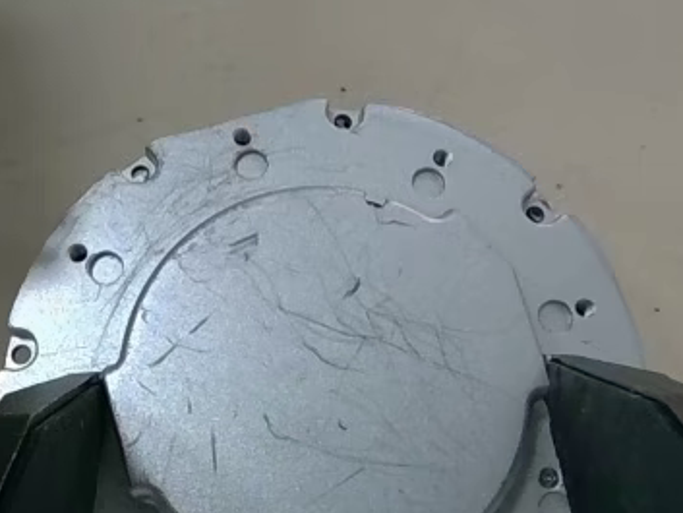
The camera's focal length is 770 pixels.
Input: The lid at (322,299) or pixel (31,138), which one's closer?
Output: The lid at (322,299)
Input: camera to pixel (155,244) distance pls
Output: 103 mm
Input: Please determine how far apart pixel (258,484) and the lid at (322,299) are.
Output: 25 mm
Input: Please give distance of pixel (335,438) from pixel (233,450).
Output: 13 mm
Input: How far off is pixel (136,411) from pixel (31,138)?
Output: 77 mm
